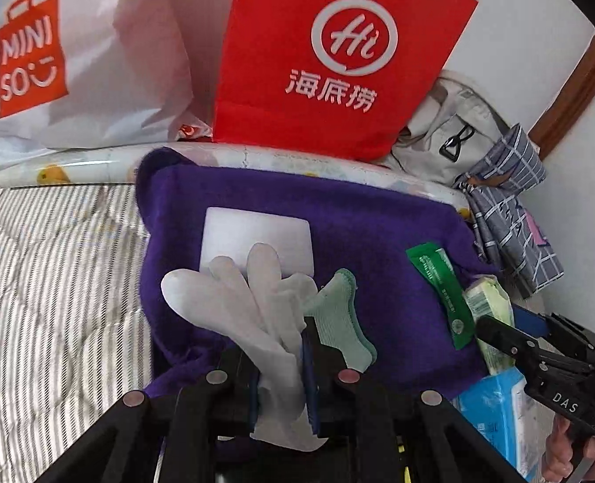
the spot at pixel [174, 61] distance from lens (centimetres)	19.2
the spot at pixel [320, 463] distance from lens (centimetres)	10.0
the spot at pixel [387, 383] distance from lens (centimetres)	19.1
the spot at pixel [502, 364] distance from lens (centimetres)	15.0
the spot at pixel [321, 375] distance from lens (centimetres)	7.6
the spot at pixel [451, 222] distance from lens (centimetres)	30.5
